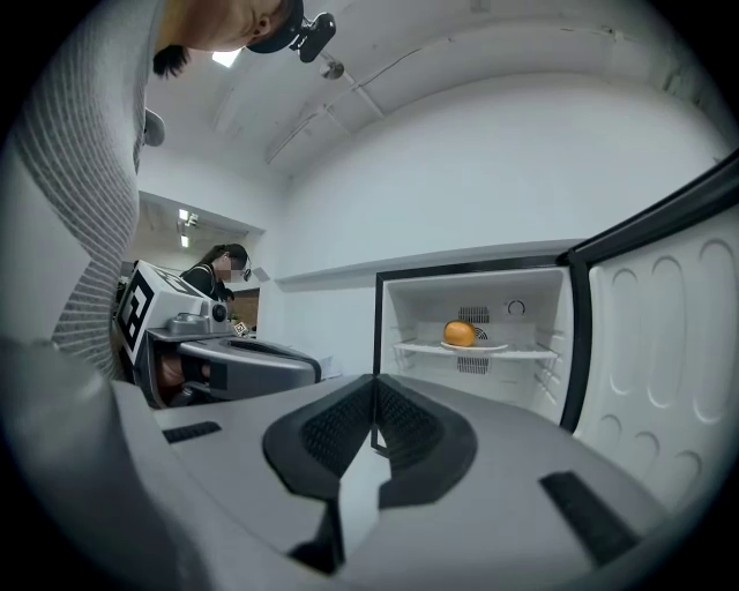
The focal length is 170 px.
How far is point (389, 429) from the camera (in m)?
0.087
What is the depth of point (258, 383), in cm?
9.1
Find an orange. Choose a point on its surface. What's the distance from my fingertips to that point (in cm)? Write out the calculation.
Where the fingertips would meet: at (362, 372), depth ≈ 10.7 cm
Orange: at (461, 334), depth ≈ 34.5 cm
Ahead = object depth − fingertip depth = 34.5 − 10.7 = 23.8 cm
Right of the fingertips ≈ 19.5 cm
Down from the fingertips ≈ 4.1 cm
Total distance = √(ahead² + right² + down²) = √(23.8² + 19.5² + 4.1²) = 31.0 cm
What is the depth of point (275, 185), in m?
2.232
